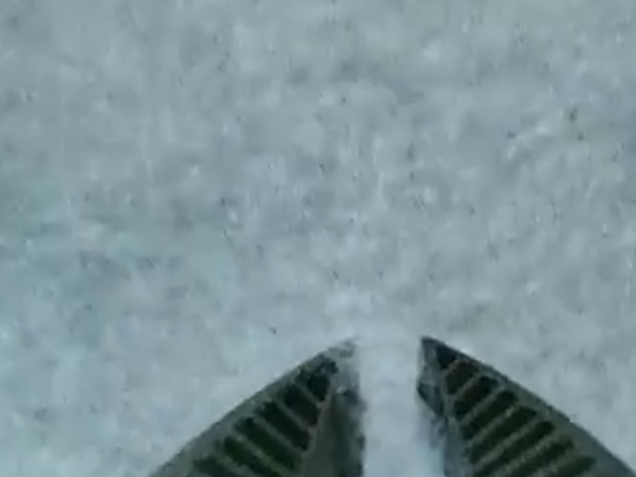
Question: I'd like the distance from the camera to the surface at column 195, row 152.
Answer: 0.226m

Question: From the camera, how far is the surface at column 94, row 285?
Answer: 0.225m

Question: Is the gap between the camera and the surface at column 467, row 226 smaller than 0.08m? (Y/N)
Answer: N

